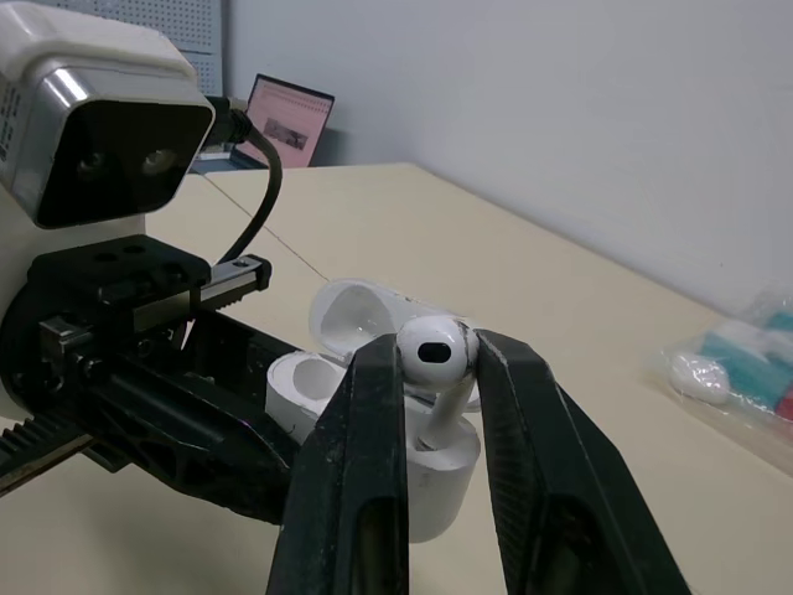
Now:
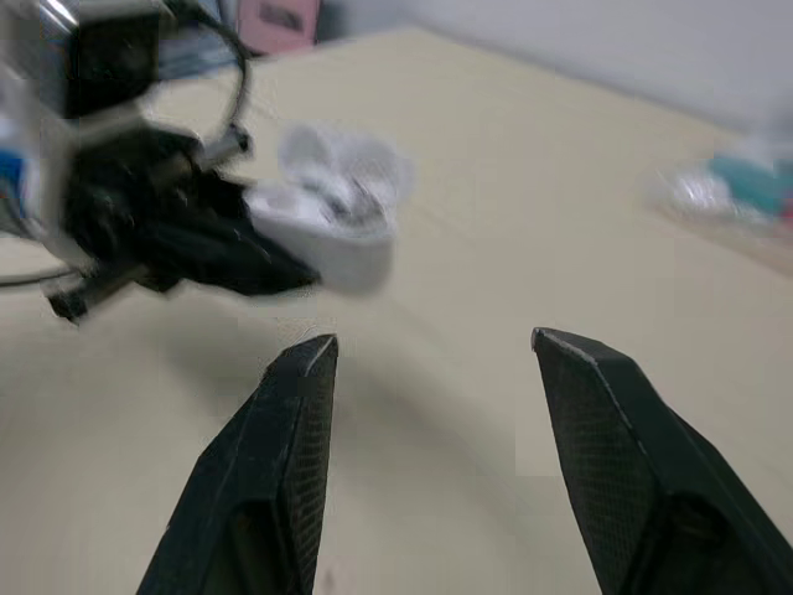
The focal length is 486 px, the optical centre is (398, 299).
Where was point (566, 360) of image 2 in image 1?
on the gripper
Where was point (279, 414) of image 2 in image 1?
on the gripper
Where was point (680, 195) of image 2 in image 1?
[682, 374]
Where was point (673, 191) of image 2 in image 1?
[671, 369]
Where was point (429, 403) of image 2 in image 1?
out of view
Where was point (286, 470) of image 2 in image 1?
on the gripper
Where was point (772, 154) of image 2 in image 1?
[763, 344]
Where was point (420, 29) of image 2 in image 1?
[417, 168]
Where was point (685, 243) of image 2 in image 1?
[692, 431]
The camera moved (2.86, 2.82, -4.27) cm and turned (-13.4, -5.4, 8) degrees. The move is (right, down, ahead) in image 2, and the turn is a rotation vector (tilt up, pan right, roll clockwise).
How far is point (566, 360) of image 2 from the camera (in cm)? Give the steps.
In image 1: it moves with the camera, so can't triangulate
Depth ≈ 8.5 cm
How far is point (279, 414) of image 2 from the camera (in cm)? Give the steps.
In image 1: it moves with the camera, so can't triangulate
Depth ≈ 6.8 cm
